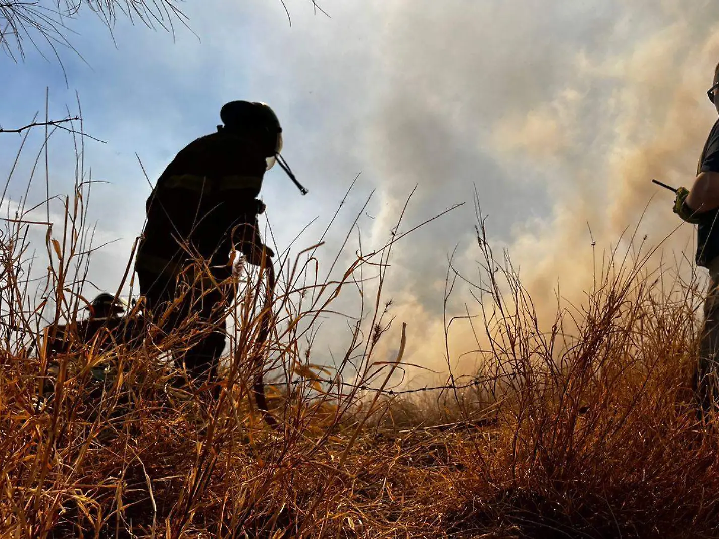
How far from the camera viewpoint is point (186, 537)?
5.28 feet

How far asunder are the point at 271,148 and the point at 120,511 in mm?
3228

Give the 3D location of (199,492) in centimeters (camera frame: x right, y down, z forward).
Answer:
(-39, 54, 161)

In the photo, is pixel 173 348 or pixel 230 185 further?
pixel 230 185

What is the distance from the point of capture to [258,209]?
2196 mm

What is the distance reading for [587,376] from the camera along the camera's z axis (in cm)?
208

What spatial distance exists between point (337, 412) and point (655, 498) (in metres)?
1.19

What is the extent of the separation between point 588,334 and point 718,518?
2.68 ft

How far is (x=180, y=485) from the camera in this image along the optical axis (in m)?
1.93

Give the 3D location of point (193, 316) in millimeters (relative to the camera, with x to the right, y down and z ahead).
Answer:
(-469, 133, 1870)

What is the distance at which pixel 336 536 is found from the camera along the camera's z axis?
182cm

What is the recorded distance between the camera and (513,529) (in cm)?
208

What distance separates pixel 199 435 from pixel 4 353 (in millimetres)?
521

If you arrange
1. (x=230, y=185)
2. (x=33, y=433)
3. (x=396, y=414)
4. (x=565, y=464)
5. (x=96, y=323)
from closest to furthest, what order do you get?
(x=33, y=433) → (x=565, y=464) → (x=96, y=323) → (x=230, y=185) → (x=396, y=414)

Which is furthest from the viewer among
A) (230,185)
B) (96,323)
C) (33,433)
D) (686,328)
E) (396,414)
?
(396,414)

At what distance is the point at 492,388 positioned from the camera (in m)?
2.31

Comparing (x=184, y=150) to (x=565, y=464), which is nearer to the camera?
(x=565, y=464)

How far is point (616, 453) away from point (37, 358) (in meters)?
1.76

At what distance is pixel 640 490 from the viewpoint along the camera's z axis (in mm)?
2077

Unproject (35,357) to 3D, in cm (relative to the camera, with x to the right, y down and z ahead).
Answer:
(-85, 23, 175)

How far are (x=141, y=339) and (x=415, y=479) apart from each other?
1.20 meters

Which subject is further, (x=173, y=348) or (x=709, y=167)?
(x=709, y=167)

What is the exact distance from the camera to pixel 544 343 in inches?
85.6
